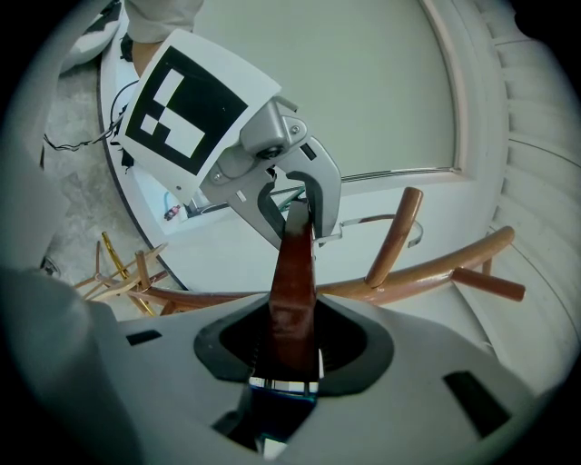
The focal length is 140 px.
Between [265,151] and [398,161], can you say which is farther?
[398,161]

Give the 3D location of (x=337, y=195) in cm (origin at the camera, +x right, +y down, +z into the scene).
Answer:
(3.9, -2.9, 11.7)

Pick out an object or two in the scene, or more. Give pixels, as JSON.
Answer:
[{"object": "hanger", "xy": [293, 272]}]

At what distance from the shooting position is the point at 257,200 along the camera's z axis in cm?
12.2

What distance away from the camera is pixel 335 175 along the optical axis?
0.106m

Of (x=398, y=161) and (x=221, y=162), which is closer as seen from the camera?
(x=221, y=162)

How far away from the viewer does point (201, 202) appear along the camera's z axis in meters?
0.989

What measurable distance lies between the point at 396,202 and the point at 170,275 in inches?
71.58

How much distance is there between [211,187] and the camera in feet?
0.350

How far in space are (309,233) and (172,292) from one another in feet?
0.794

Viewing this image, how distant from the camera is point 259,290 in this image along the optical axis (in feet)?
3.308

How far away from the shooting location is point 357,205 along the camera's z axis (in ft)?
2.035

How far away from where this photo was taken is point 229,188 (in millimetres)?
109

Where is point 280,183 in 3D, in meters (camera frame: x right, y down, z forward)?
(-0.072, -0.276, 0.802)

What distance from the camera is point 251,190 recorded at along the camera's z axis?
116mm

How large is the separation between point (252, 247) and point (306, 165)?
28.87 inches

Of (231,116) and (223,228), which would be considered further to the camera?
(223,228)

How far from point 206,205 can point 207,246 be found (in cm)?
38.1
